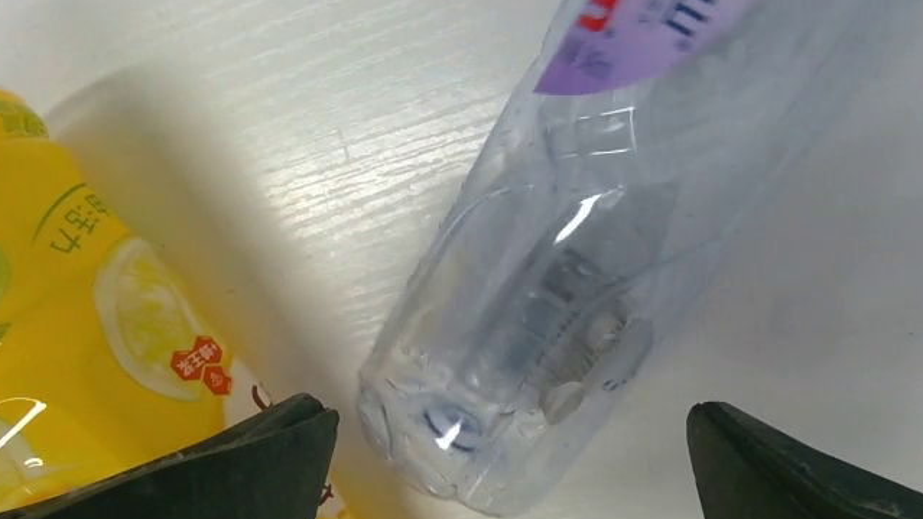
<question>Right or left: which way to slide the gripper toward the yellow bottle?</question>
<answer>left</answer>
